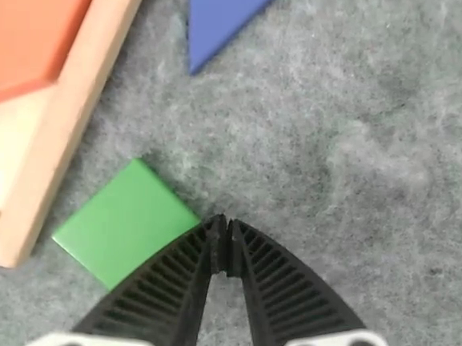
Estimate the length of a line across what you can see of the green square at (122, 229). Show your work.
Real size ≈ 3.4 cm
Edges: (83, 266), (168, 189)
Size in pixels = √((168 - 83)² + (266 - 189)²) = 115 px
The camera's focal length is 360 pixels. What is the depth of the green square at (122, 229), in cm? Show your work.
Distance from the camera = focal length × real size / size in pixels = 360 × 3.4 / 115 = 10.6 cm
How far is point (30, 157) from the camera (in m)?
0.110
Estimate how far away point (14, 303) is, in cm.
12.1
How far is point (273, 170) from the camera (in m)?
0.128
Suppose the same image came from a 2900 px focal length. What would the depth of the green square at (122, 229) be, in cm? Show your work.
Distance from the camera = focal length × real size / size in pixels = 2900 × 3.4 / 115 = 85.7 cm
